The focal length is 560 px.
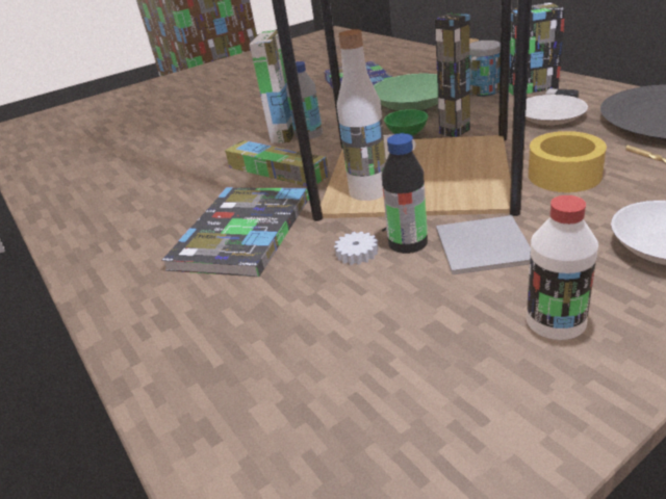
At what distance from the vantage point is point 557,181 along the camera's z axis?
77.7 centimetres

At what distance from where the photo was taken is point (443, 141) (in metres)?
0.959

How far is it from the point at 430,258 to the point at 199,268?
299 millimetres

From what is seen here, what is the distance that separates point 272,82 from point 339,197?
0.295m

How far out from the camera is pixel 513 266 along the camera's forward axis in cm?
65.9

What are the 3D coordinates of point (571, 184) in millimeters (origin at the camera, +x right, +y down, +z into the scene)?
(335, -91, 772)

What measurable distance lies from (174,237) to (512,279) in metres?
0.480

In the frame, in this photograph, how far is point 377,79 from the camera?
124.3 cm

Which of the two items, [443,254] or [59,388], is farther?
[59,388]

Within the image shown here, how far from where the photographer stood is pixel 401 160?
2.141 ft

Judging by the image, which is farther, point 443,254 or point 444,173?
point 444,173

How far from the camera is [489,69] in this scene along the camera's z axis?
1095 millimetres

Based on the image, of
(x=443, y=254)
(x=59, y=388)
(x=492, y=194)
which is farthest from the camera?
(x=59, y=388)

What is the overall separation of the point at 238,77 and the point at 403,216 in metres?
0.951

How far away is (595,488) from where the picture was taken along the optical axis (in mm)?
421

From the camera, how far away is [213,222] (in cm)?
81.4

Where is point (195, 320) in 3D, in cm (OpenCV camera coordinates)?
(-16.0, 8.3, 66.3)
